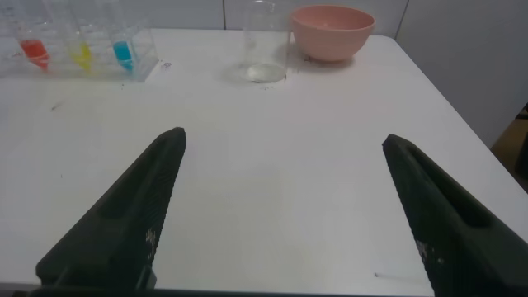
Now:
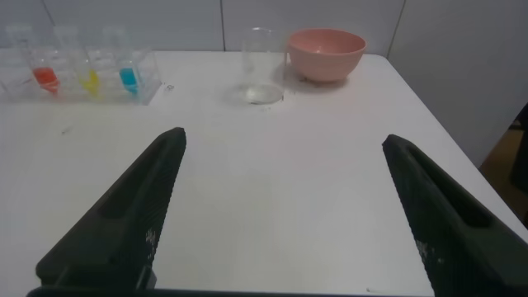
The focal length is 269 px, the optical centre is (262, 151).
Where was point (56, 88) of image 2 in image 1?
[46, 63]
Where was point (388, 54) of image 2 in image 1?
[396, 35]
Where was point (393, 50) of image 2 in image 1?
[401, 31]
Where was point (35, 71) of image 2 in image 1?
[22, 43]
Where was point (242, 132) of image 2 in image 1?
[242, 111]
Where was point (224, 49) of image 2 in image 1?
[225, 27]
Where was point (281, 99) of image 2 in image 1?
[284, 78]
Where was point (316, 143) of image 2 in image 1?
[320, 123]
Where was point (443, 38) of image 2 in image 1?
[455, 18]
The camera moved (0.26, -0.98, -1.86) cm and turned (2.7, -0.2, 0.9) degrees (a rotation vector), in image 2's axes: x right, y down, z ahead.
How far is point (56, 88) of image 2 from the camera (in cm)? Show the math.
Match in image 1: (46, 63)
Lens distortion: small
With the camera's turn undone = (46, 63) rotated by (-2.7, 0.2, -0.9) degrees = (49, 80)
Parallax in y = 80 − 88 = -8 px, too small to triangulate
Estimated depth ≈ 46.1 cm
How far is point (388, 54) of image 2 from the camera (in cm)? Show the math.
Match in image 1: (396, 35)
Lens distortion: small
With the camera's turn undone = (396, 35) rotated by (-2.7, 0.2, -0.9) degrees = (393, 48)
Parallax in y = 48 − 54 = -6 px, too small to triangulate
Estimated depth ≈ 64.9 cm
